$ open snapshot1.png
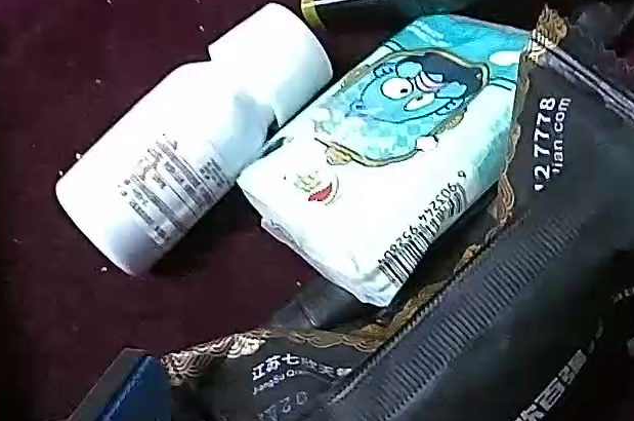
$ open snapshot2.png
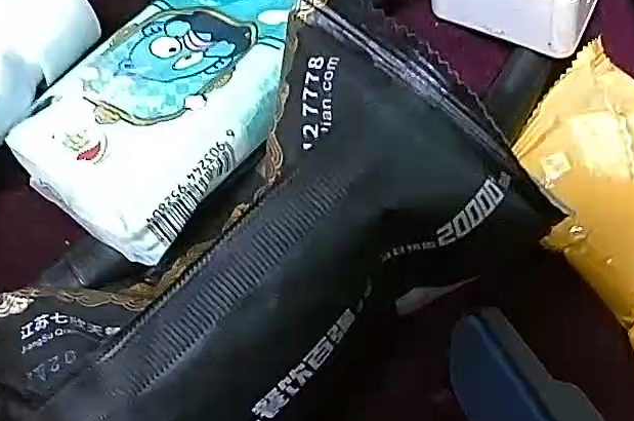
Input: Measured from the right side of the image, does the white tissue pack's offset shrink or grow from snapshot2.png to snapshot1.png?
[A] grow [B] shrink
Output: [B]
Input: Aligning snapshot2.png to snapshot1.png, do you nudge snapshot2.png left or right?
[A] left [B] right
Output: [B]
